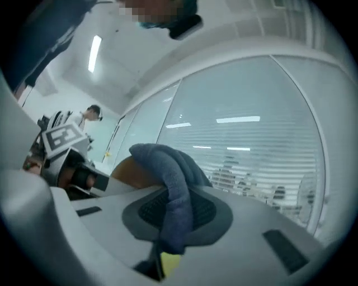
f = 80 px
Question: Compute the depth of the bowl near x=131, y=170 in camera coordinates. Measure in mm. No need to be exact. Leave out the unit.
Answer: 107

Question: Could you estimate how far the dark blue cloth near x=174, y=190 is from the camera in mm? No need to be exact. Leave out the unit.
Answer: 83

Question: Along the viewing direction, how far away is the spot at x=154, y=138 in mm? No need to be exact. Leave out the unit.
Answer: 782

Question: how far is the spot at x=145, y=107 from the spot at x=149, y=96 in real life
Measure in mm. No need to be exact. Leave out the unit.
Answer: 308

